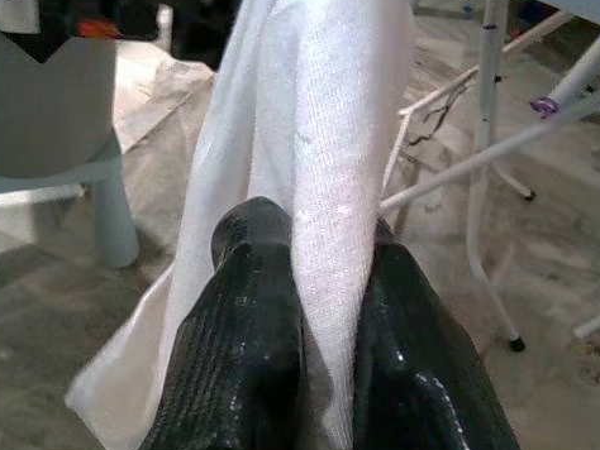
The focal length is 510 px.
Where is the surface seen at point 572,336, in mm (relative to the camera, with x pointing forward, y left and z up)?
(1169, -596, -246)

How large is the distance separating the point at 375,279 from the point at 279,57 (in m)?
0.046

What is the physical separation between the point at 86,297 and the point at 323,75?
36.92 inches

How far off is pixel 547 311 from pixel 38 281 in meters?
1.077

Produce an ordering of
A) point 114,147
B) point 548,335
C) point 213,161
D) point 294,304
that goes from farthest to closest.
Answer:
point 548,335 > point 114,147 > point 213,161 > point 294,304

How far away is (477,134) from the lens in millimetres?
896

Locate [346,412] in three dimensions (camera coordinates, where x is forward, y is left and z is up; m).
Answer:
(0.062, -0.005, -0.023)

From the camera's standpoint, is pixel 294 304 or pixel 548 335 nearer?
pixel 294 304

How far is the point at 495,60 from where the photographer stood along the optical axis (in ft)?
2.680

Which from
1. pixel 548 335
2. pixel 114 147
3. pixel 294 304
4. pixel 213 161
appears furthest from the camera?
pixel 548 335

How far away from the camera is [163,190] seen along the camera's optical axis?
1108mm

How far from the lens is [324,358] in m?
0.064

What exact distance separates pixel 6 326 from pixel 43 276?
10.8 centimetres

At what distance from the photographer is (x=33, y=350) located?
33.08 inches

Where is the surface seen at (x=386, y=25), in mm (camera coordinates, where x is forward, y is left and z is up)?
(78, -13, 30)

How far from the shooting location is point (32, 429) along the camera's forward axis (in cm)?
78.2

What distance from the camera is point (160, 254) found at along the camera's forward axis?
3.298ft

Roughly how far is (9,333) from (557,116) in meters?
0.949

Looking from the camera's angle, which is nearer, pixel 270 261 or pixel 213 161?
pixel 270 261

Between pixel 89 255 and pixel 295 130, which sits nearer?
pixel 295 130

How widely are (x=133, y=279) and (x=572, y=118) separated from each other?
0.785m

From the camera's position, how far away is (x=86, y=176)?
0.764m

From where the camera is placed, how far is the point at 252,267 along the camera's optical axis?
0.213ft
